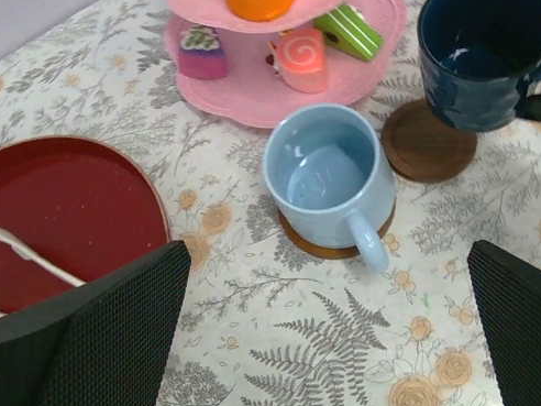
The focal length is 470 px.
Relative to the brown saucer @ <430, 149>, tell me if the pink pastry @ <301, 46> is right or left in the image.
Left
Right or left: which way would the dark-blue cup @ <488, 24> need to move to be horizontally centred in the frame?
Left
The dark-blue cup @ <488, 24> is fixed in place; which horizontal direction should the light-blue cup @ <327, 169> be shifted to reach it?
Right
